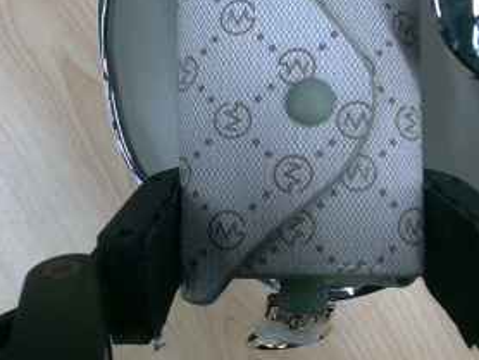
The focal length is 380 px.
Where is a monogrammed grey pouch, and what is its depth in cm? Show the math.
Location: (300, 124)
Opposite edges: (180, 132), (420, 127)
Size in the image = sqrt((420 - 180)**2 + (132 - 127)**2) = 240 px
Real size ~ 4.9 cm
Distance = focal length * real size / size in the image = 380 * 4.9 / 240 = 7.8 cm
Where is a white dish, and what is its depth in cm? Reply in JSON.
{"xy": [119, 92], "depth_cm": 11.6}
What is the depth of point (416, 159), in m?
0.08
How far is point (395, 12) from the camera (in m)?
0.08
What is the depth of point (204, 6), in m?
0.07
